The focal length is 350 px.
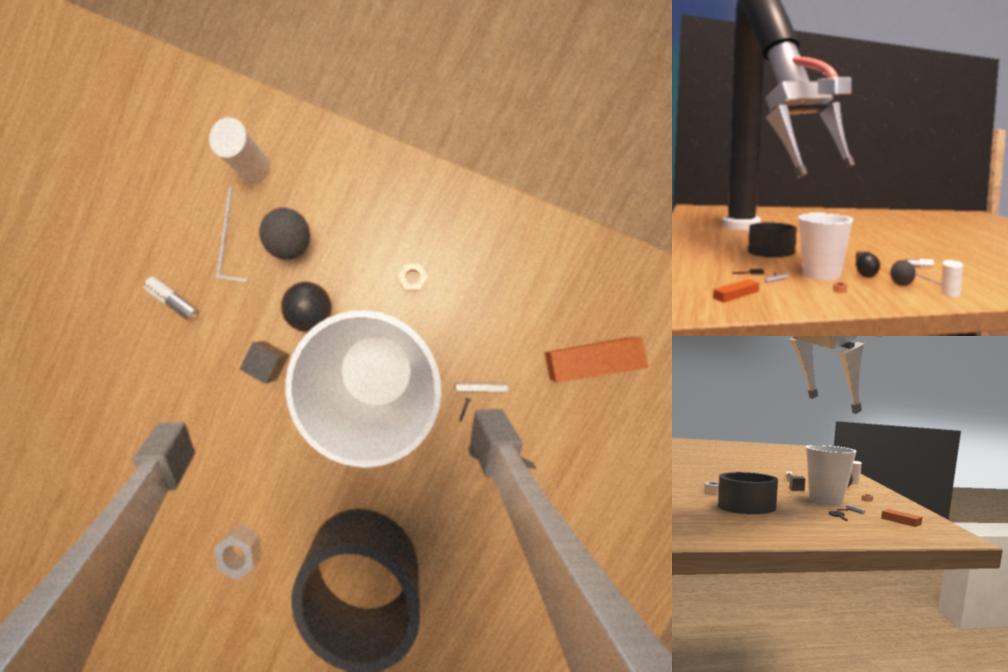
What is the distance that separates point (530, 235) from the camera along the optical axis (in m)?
0.256

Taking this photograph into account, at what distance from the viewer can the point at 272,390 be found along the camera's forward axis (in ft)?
0.989

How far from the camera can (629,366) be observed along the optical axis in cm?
23.1

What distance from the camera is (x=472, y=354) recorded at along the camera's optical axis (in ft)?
0.872

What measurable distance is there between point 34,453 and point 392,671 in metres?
0.381

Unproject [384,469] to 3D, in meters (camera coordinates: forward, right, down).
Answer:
(0.282, 0.041, 0.110)

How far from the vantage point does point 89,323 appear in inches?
13.32

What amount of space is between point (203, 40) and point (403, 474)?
5.044 ft

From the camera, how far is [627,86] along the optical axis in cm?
93.4

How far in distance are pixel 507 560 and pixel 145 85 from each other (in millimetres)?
508

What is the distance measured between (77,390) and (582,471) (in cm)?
44.1

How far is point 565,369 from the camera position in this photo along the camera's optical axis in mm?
240

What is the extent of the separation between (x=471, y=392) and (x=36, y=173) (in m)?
0.445

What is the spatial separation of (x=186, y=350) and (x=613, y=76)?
135.3cm

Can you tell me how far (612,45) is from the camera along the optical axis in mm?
941

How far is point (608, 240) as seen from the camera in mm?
244

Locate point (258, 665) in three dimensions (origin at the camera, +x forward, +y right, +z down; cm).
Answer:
(30.8, -6.6, 28.9)

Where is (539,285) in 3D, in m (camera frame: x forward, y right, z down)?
(0.255, 0.157, -0.039)
